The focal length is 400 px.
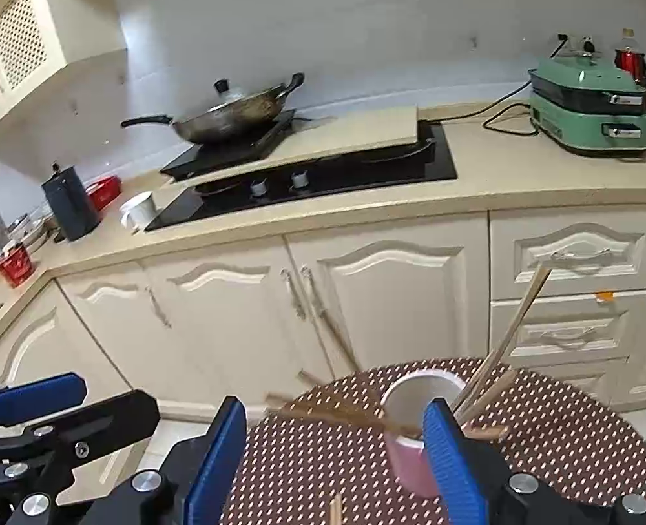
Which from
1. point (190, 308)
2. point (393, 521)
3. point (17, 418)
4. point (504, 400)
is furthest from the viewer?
point (190, 308)

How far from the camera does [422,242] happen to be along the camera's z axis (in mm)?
751

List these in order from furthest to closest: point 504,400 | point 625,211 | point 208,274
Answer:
point 208,274
point 625,211
point 504,400

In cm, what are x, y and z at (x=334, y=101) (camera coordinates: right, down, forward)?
(3.5, -50.6, 118.2)

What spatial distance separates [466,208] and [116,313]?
98.2 cm

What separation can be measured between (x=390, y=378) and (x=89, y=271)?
0.911m

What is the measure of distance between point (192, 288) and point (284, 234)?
30.3cm

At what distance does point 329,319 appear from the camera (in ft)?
2.989

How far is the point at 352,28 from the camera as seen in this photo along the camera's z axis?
103.6cm

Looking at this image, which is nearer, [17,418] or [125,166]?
[17,418]

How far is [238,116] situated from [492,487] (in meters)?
0.948

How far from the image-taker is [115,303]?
3.409 feet

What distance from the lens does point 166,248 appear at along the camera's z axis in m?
0.882

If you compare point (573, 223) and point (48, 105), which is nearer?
point (573, 223)

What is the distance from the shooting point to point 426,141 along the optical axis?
0.938 m

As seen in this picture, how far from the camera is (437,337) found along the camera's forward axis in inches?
34.68

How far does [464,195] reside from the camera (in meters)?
0.672

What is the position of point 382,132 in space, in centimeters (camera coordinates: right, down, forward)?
(12.9, -28.9, 84.1)

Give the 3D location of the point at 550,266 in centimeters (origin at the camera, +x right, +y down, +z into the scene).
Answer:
(45.7, -0.2, 71.4)

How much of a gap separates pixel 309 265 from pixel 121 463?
41.20 inches

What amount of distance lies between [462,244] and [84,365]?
118.3 centimetres

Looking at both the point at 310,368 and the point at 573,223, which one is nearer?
the point at 573,223

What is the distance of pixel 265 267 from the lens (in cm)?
86.1
